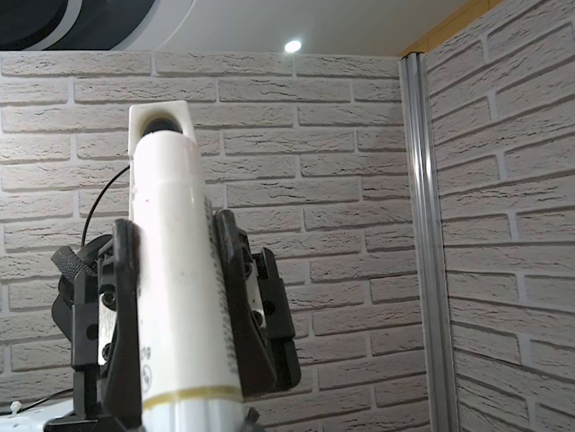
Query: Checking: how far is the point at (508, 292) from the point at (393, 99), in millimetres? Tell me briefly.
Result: Roughly 417mm.
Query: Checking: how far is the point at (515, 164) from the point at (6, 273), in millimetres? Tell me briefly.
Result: Roughly 874mm.
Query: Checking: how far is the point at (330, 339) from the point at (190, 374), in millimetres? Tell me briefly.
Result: Roughly 762mm.
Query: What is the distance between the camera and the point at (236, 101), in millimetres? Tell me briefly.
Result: I'd say 791mm.
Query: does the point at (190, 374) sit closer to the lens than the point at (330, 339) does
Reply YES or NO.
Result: YES
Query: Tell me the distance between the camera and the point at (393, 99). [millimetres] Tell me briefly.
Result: About 937mm.
